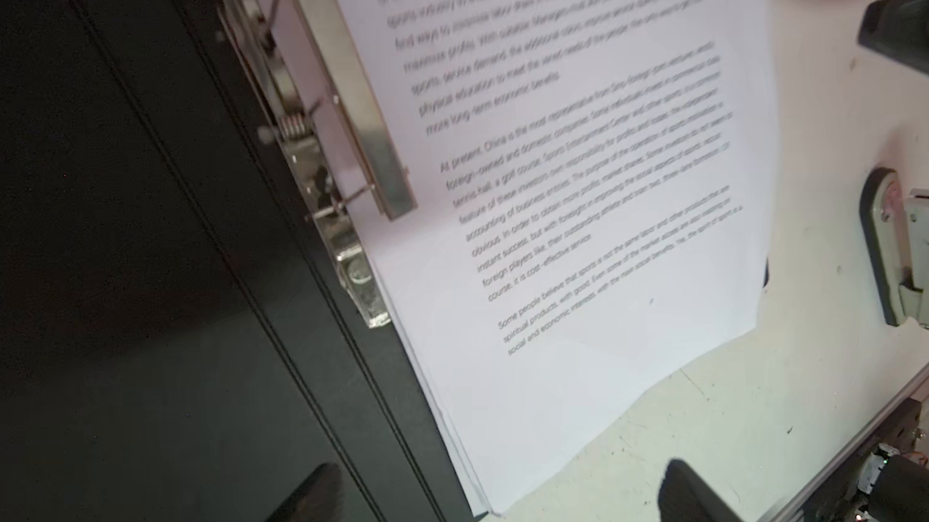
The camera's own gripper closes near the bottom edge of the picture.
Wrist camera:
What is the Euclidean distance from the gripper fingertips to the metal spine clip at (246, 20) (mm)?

The gap is 130 millimeters.

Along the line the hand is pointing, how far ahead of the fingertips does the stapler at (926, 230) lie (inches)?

The stapler at (926, 230) is 8.0 inches ahead.

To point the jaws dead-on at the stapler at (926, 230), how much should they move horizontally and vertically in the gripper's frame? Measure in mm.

To center the stapler at (926, 230) on the tool axis, the gripper moves 313 millimeters right and 25 millimeters down.

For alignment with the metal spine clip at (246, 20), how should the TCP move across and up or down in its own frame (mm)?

It's 65 millimeters left and 92 millimeters up in the gripper's frame.

